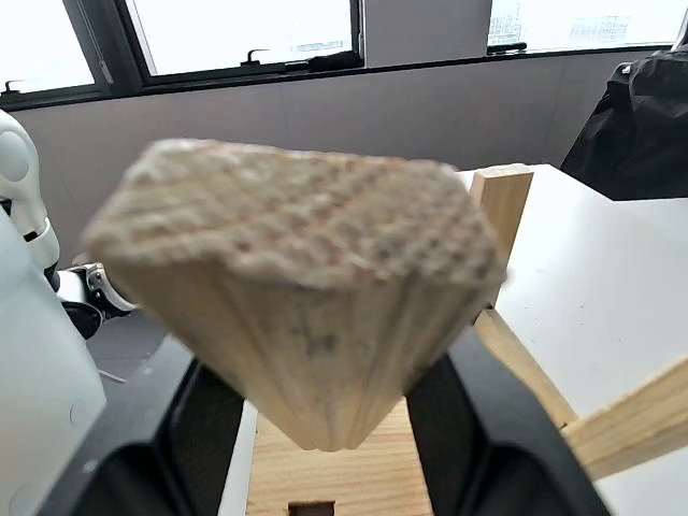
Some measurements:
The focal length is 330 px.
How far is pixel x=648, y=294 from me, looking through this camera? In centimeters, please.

It's roughly 44.4 cm from the lens.

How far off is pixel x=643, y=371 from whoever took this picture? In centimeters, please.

It's 35.0 cm away.

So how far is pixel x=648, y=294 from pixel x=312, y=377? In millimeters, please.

Estimated: 578 mm.

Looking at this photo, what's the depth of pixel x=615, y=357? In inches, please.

Maybe 14.4 in.

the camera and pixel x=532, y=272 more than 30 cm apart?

yes

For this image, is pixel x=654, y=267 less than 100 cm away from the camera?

yes

